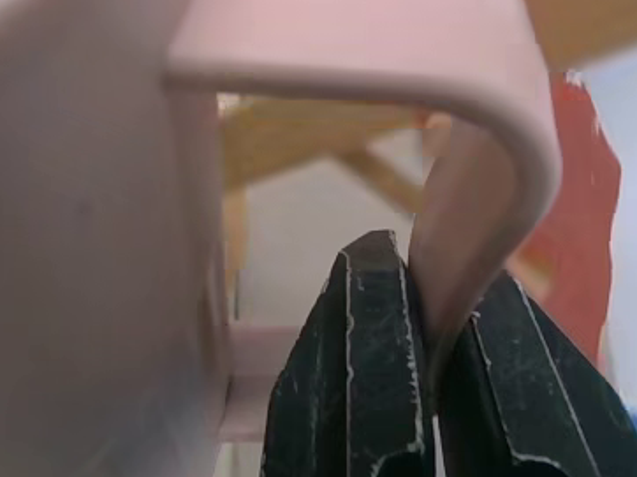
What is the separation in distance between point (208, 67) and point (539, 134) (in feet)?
0.089

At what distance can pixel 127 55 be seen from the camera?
0.057 m

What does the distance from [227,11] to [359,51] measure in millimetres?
12

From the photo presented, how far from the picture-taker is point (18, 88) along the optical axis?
53 mm

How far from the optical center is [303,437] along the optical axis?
63 millimetres

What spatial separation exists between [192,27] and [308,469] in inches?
1.52

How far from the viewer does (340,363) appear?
0.068 meters

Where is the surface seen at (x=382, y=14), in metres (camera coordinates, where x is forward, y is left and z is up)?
(0.056, -0.005, 0.018)

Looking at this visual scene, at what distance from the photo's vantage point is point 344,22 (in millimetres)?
55

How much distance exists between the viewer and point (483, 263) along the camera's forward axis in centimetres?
6.5

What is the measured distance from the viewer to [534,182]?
57mm

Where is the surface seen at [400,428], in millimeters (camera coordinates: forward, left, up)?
(61, -7, -16)

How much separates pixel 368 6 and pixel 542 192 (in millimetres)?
21

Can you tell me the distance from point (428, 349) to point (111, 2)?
0.045 m

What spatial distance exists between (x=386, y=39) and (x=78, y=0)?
2.3 centimetres

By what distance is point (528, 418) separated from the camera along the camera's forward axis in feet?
0.202

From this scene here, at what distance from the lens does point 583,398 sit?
0.063 metres

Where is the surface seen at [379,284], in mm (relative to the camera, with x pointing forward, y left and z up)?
(75, -7, -5)
